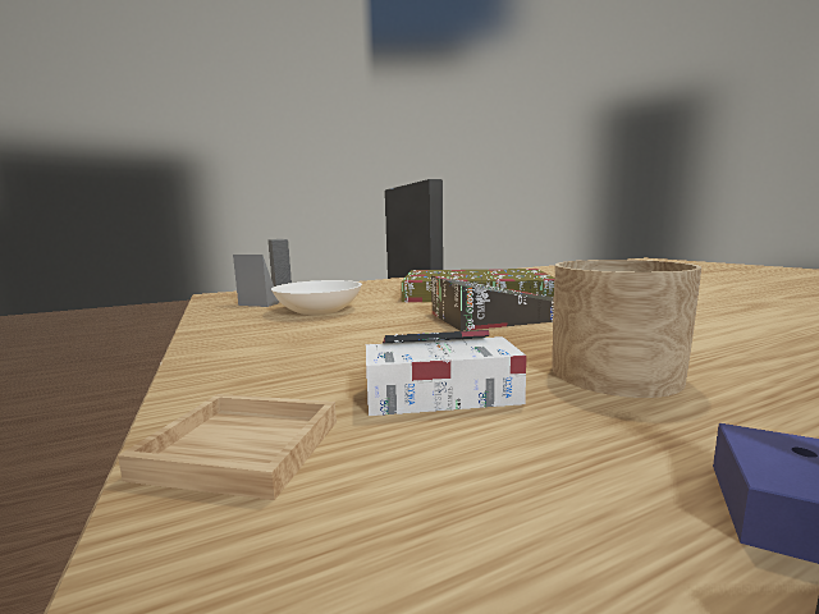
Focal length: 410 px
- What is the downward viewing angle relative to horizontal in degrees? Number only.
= 11
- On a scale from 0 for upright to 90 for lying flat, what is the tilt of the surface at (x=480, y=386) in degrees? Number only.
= 0
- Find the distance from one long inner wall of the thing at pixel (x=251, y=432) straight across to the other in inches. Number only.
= 2
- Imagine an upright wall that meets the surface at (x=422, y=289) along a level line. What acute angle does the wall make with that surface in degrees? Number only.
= 1
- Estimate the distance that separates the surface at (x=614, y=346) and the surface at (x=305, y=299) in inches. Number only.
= 13
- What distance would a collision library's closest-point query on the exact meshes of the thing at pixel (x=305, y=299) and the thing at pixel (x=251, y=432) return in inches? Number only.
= 9
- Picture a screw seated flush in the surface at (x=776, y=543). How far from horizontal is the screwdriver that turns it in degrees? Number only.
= 0
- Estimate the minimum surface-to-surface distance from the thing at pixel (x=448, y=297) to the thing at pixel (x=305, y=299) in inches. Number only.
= 3
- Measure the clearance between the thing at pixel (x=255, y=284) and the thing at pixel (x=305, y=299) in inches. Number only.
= 1
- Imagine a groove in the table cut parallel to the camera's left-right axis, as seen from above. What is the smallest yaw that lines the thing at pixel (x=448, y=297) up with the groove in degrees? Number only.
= 16
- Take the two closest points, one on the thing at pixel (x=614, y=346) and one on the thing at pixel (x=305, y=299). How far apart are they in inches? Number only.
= 10
